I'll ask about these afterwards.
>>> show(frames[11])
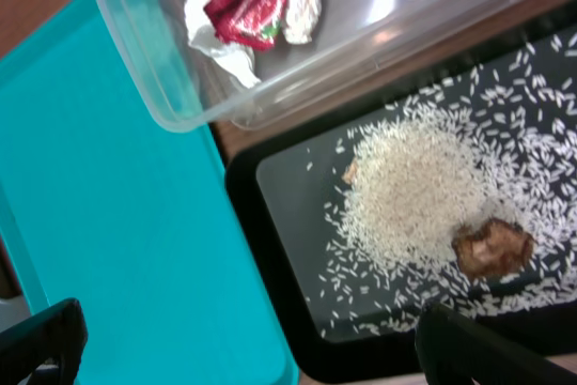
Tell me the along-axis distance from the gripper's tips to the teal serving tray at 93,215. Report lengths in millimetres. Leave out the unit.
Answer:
251
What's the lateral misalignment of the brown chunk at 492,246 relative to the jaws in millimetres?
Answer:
right 156
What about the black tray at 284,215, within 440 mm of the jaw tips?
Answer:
yes
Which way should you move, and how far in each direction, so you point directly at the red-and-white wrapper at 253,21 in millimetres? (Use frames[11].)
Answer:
right 1 / up 79
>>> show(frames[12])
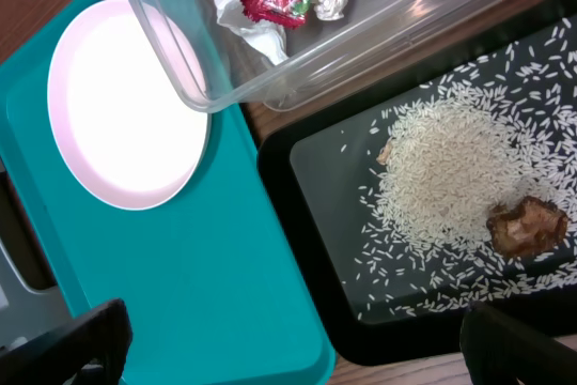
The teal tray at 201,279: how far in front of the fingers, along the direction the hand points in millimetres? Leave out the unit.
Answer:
205
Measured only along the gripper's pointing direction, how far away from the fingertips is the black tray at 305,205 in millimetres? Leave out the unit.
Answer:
188
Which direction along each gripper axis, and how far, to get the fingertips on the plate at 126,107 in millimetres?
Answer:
left 163 / up 6 / forward 262
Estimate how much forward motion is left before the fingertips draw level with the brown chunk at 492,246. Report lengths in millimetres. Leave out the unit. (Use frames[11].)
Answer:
115
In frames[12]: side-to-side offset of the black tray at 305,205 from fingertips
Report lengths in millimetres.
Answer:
right 8
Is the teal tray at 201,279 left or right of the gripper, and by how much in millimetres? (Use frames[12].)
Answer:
left 93
